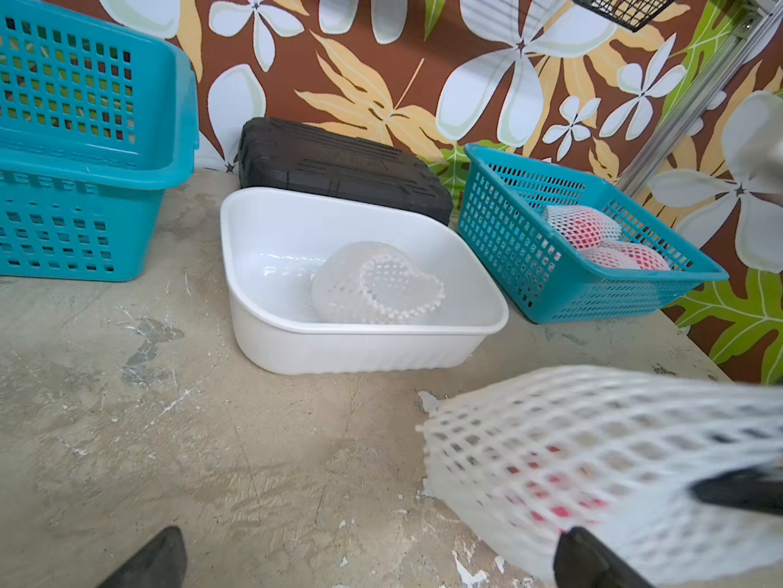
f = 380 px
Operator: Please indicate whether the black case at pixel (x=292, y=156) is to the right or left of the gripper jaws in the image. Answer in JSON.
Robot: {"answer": "left"}
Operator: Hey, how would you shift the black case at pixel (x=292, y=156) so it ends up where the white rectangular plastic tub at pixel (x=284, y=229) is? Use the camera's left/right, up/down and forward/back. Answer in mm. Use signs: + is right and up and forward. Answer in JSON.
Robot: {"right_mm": -2, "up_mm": -77, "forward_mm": -28}
